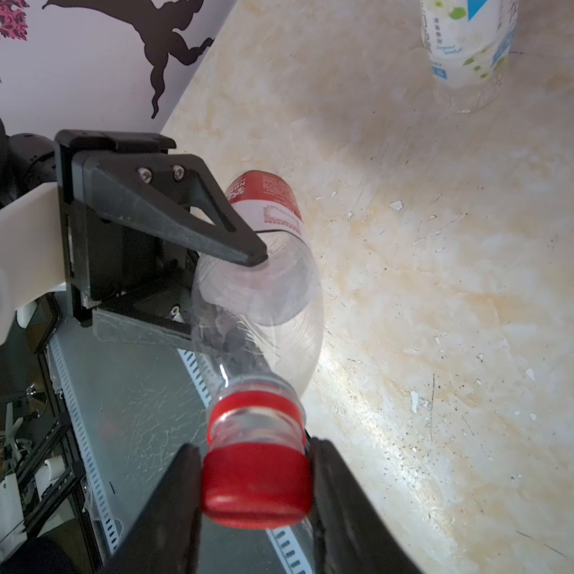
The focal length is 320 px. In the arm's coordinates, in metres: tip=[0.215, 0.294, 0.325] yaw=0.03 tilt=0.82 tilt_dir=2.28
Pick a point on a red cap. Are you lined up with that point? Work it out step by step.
Red cap: pixel (257, 491)
Spot straight below the gripper: (256, 459)
Offset right in the picture ≈ 0.010 m
Offset up in the picture ≈ 0.000 m
Picture right, in the arm's axes = (cos(yaw), sin(yaw)) = (cos(0.03), sin(0.03)) = (1.000, 0.030)
Picture up, in the arm's axes = (-sin(yaw), cos(yaw)) = (-0.030, 1.000)
Move = offset right × picture right + offset up × picture up = 0.010 × (1.000, 0.030) + 0.000 × (-0.030, 1.000) = (0.010, 0.000) m
Target = tip + move = (0.215, 0.294) + (0.010, 0.000) = (0.225, 0.294) m
Length of the move = √(0.010² + 0.000²) = 0.010 m
Lined up (within 0.02 m)? 0.010 < 0.02, so yes
